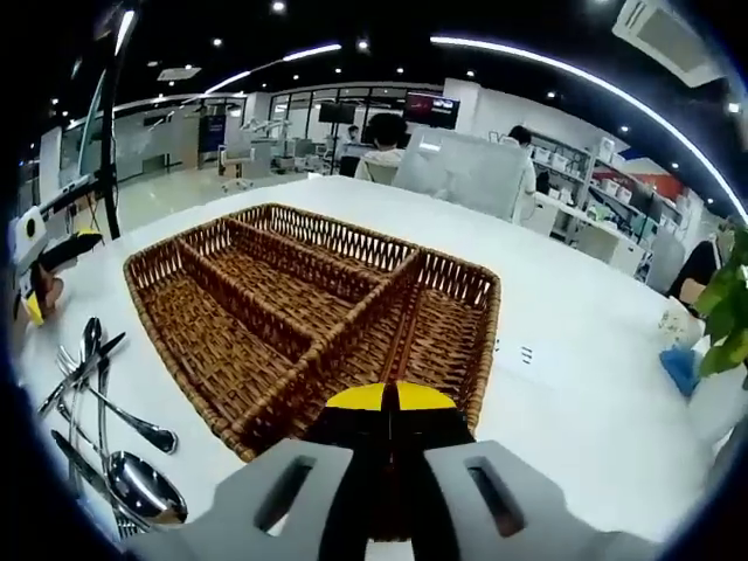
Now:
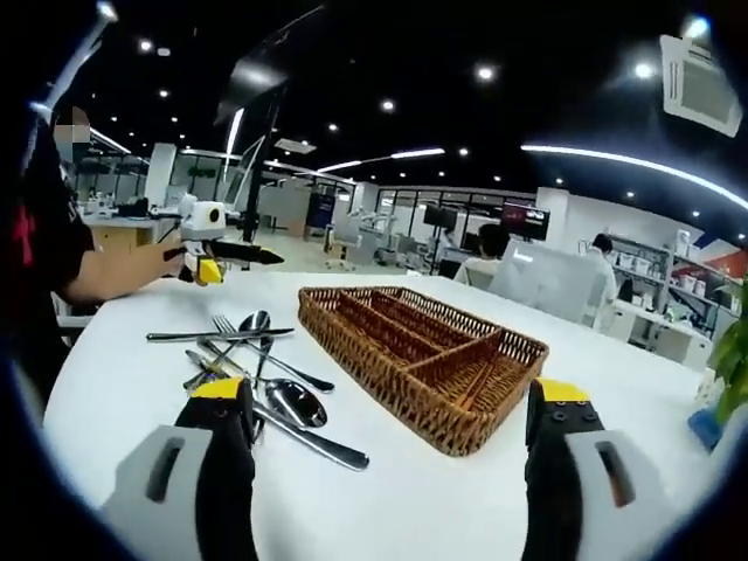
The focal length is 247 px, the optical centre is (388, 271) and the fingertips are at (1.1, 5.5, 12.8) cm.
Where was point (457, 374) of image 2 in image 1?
[358, 355]
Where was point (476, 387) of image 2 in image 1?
[394, 377]
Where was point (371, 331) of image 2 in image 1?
[218, 299]
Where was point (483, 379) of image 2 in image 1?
[403, 353]
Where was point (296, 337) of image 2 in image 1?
[131, 342]
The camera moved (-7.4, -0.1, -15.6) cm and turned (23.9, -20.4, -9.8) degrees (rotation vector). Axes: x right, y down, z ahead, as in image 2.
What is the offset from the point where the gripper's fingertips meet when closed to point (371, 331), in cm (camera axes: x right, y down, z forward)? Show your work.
In image 1: (218, 299)
Lens distortion: too large to triangulate
Depth by eye ≈ 37.9 cm
Right of the camera ≈ -2.7 cm
Down from the camera ≈ 9.4 cm
From the fingertips = (right, down, depth) - fingertips = (-2.7, 9.4, 37.9) - (1.1, 5.5, 12.8) = (-3.8, 3.9, 25.1) cm
Between the fingers? no
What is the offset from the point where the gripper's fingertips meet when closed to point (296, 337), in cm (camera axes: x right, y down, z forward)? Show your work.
In image 1: (131, 342)
Lens distortion: too large to triangulate
Depth by eye ≈ 34.2 cm
Right of the camera ≈ -13.8 cm
Down from the camera ≈ 9.9 cm
From the fingertips = (right, down, depth) - fingertips = (-13.8, 9.9, 34.2) - (1.1, 5.5, 12.8) = (-14.9, 4.4, 21.4) cm
Between the fingers? no
